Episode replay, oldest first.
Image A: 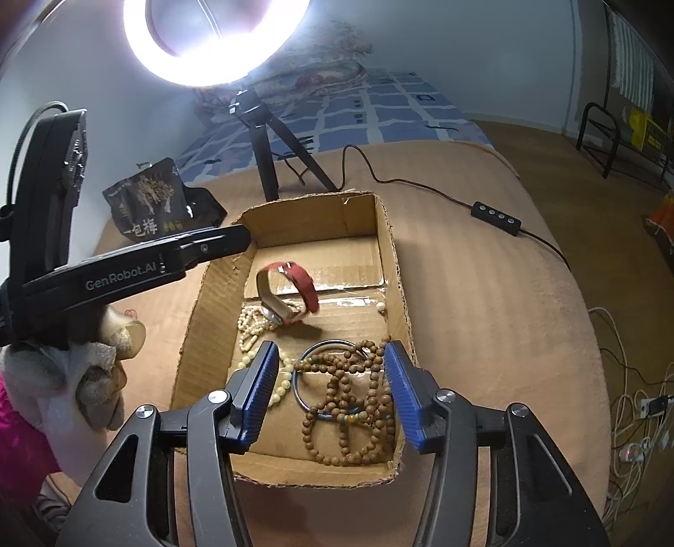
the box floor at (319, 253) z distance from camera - 29.8 centimetres
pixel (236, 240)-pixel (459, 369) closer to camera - Pixel (236, 240)
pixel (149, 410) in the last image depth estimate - 6.1 centimetres
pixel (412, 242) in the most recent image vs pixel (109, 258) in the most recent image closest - Pixel (109, 258) in the most recent image
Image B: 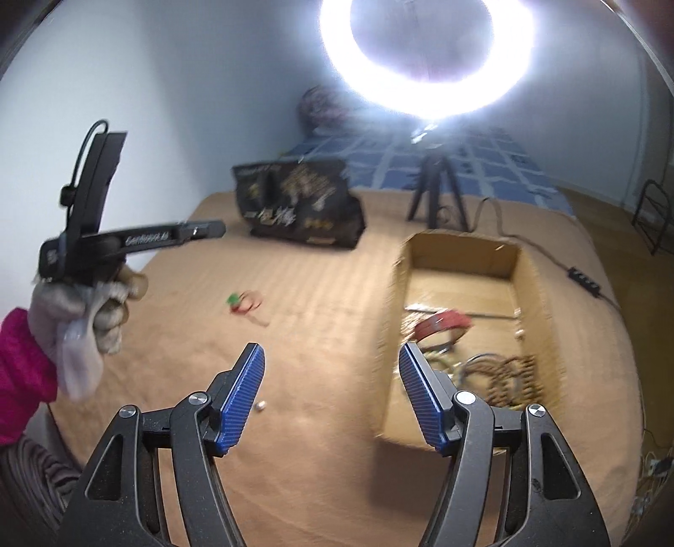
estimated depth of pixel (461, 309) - 29.5 centimetres
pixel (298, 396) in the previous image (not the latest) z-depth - 20.0 centimetres
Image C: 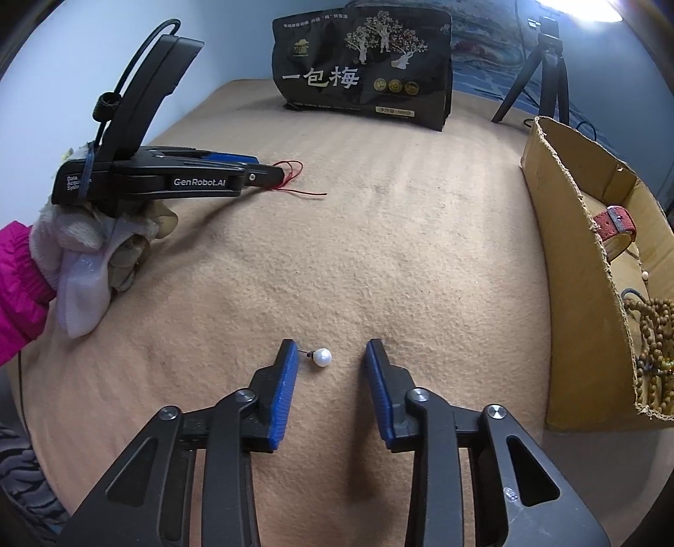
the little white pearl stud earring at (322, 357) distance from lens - 11.7 centimetres
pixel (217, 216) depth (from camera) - 19.1 centimetres
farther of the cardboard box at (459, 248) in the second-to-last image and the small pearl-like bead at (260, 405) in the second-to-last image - The cardboard box
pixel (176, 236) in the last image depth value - 18.6 centimetres
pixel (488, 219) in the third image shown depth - 16.1 centimetres
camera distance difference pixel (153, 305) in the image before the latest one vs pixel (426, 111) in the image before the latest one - 14.0 centimetres
